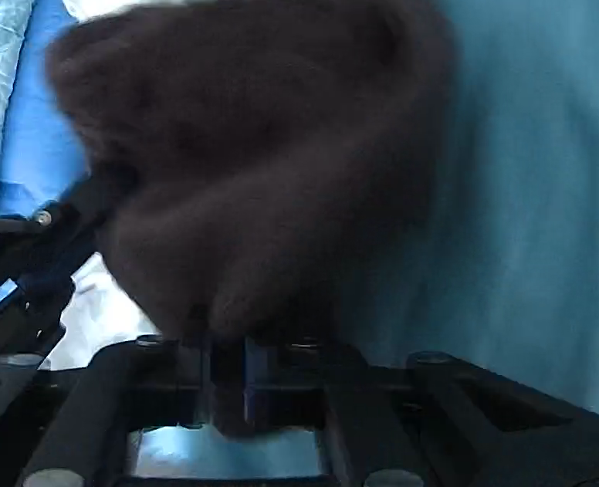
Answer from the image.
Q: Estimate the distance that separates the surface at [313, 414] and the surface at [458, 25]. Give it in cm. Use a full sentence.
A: Going straight from the surface at [313, 414] to the surface at [458, 25] covers 14.7 centimeters.
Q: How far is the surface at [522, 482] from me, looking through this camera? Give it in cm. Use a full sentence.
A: The estimated depth of the surface at [522, 482] from the camera is 6.2 centimeters.
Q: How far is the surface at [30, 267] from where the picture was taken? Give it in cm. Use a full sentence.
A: The estimated depth of the surface at [30, 267] from the camera is 18.2 centimeters.
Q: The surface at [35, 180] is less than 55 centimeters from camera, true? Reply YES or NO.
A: NO
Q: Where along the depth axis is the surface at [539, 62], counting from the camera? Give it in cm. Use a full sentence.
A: The surface at [539, 62] sits 15.0 centimeters from the camera.
